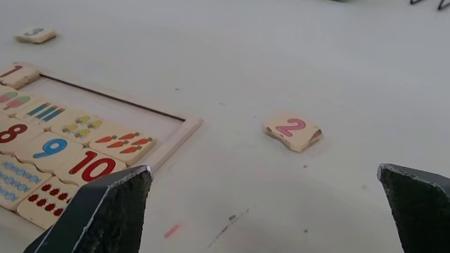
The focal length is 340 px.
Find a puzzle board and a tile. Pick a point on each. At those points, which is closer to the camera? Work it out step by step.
Puzzle board: pixel (31, 147), depth: about 21.2 cm
Tile: pixel (44, 205), depth: about 17.6 cm
Depths: 17.6 < 21.2
Closer to the camera: tile
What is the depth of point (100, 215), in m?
0.069
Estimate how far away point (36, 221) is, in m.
0.169
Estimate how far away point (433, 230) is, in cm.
7.6
